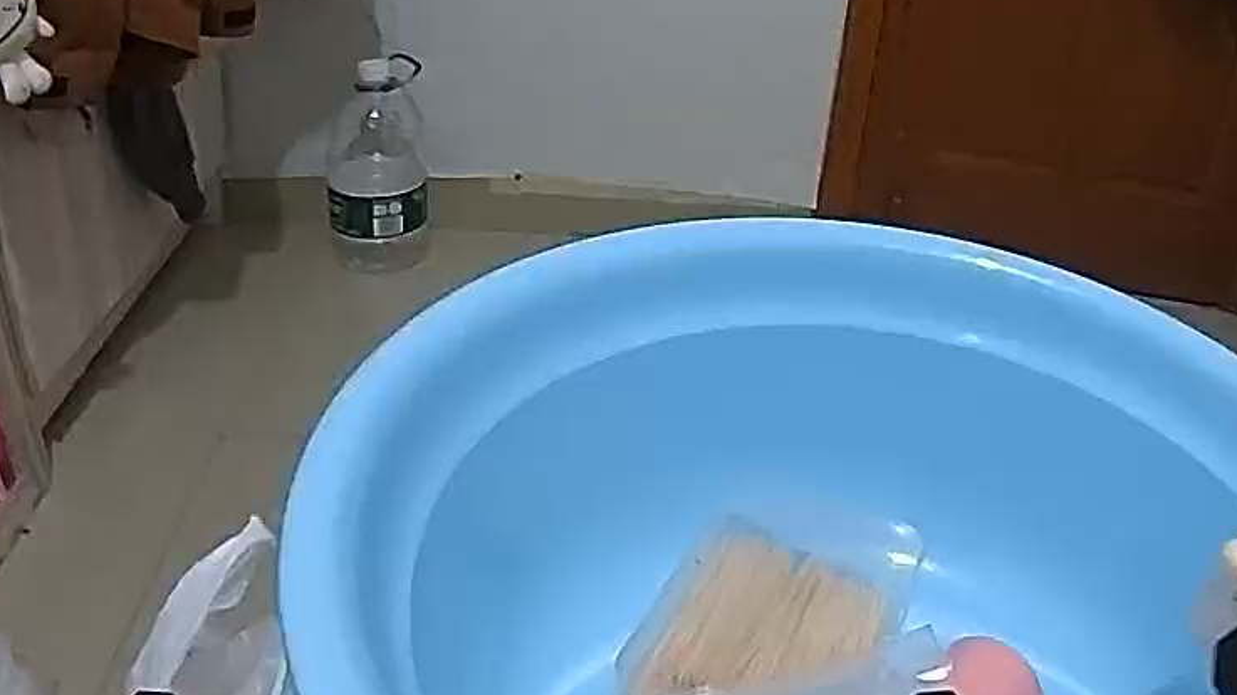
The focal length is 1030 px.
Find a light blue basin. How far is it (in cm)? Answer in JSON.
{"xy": [524, 460], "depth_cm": 25.4}
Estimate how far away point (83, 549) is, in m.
1.077
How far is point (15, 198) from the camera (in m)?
0.982
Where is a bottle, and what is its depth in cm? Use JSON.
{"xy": [375, 180], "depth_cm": 152.5}
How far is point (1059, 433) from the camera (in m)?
0.275
